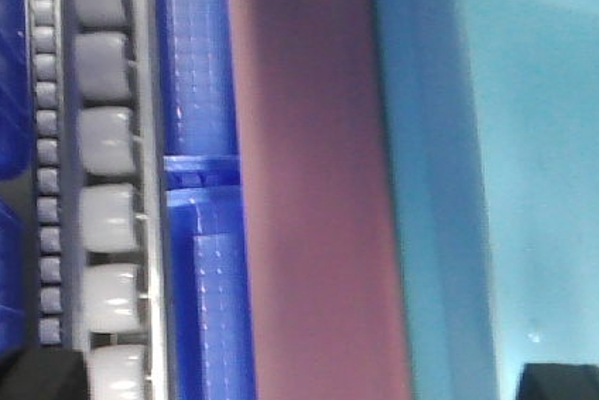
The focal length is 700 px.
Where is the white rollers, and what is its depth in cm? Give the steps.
Pixel: (113, 294)
Edge pixels: (78, 287), (161, 283)
Apparent span = sqrt((161 - 78)^2 + (287 - 283)^2) = 83 px
True span ≈ 3.4 cm
Depth = focal length * true span / apparent span = 700 * 3.4 / 83 = 28.7 cm
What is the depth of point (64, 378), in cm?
10.7
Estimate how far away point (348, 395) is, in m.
0.175
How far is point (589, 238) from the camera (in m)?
0.285
